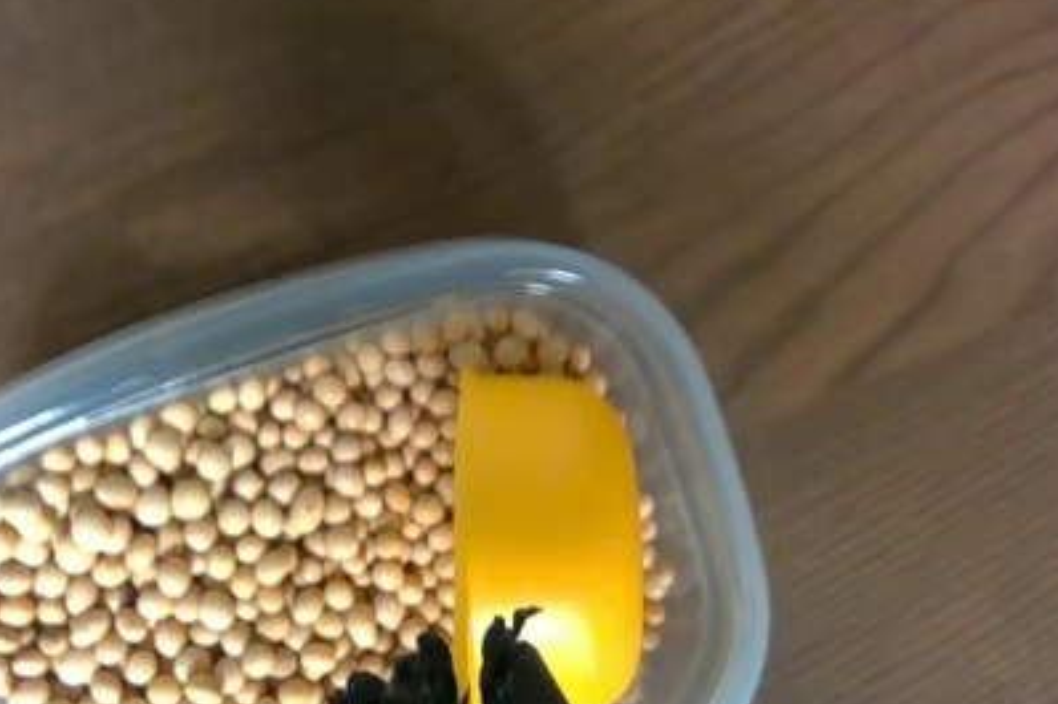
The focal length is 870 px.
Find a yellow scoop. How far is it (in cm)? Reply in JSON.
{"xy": [546, 537], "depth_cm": 12.7}
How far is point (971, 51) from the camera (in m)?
0.253
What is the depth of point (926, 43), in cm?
25.0
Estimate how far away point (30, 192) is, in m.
0.209
